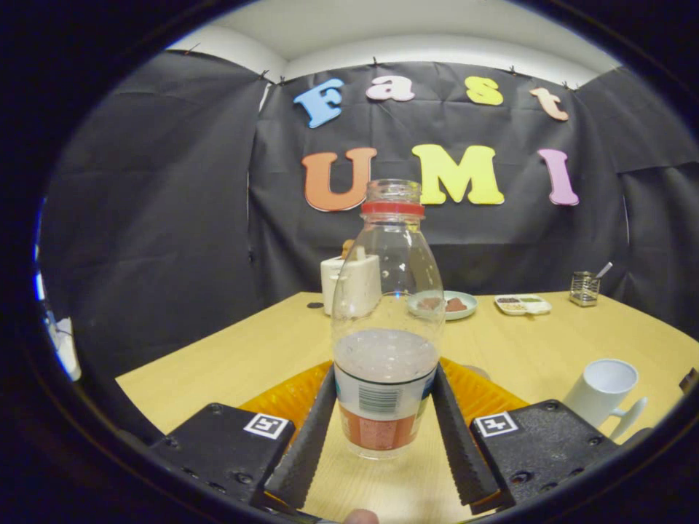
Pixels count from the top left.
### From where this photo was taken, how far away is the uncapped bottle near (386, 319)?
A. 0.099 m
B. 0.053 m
A

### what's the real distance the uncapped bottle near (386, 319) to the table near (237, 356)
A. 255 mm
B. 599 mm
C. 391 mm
C

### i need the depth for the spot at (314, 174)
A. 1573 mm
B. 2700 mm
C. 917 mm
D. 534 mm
C

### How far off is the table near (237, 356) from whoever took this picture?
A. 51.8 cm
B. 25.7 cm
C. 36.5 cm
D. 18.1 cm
C

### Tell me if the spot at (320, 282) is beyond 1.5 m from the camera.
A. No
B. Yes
A

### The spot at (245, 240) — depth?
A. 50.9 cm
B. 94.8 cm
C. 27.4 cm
B

